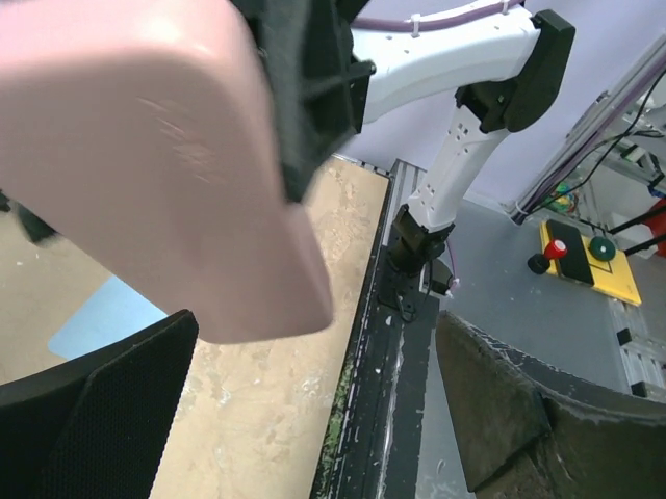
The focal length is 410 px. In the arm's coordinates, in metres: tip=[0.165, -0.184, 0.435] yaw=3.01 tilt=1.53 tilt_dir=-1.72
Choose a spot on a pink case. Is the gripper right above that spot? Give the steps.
Pink case: at (137, 139)
Spot straight below the gripper: below the image
Error right in the image ≈ -0.056 m
Error up in the image ≈ 0.002 m
Image right, in the arm's axes = (cos(yaw), sin(yaw)) = (cos(3.01), sin(3.01)) = (-0.991, 0.131)
Image up, in the arm's axes = (-sin(yaw), cos(yaw)) = (-0.131, -0.991)
Move = error right × image right + error up × image up = -0.056 × (-0.991, 0.131) + 0.002 × (-0.131, -0.991) = (0.055, -0.009) m
Target = tip + move = (0.165, -0.184) + (0.055, -0.009) = (0.220, -0.193) m
Length of the move = √(0.055² + (-0.009)²) = 0.056 m
Lined up (within 0.02 m)? 0.056 ≥ 0.02, so no
